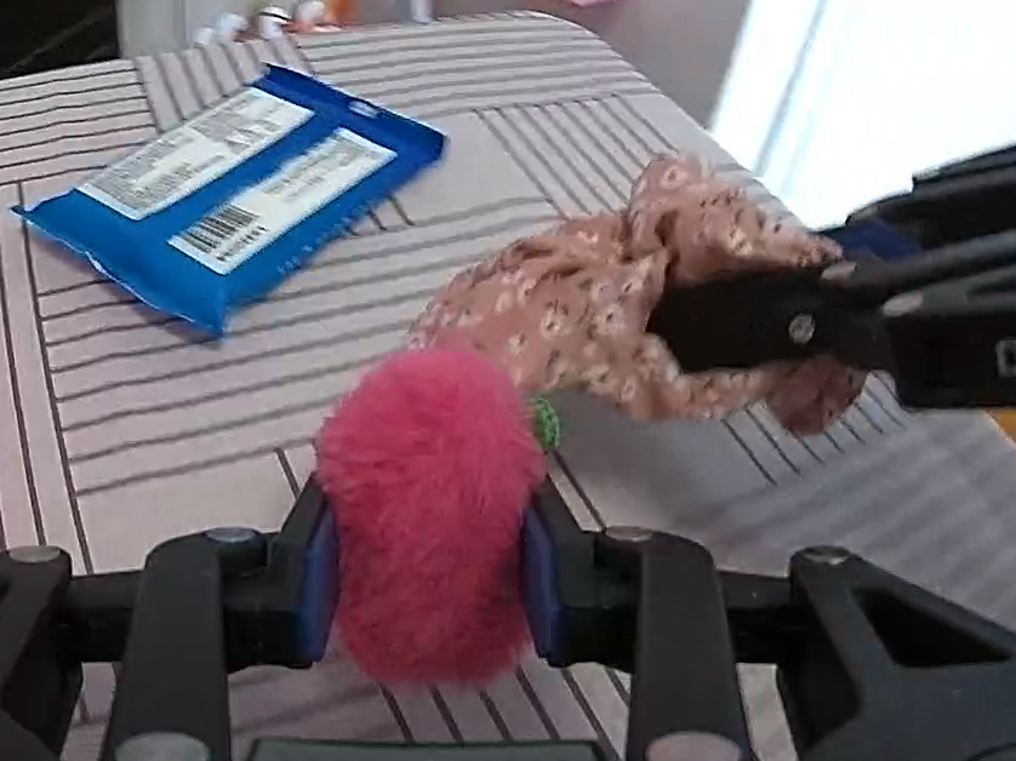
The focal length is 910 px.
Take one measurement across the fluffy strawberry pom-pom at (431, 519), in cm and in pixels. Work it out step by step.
Actual size ≈ 5.6 cm
Opposite edges: (431, 349), (431, 681)
Apparent size = 681 - 349 = 332 px
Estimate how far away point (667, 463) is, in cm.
24.8
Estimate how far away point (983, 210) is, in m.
0.180
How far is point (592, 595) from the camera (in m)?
0.107
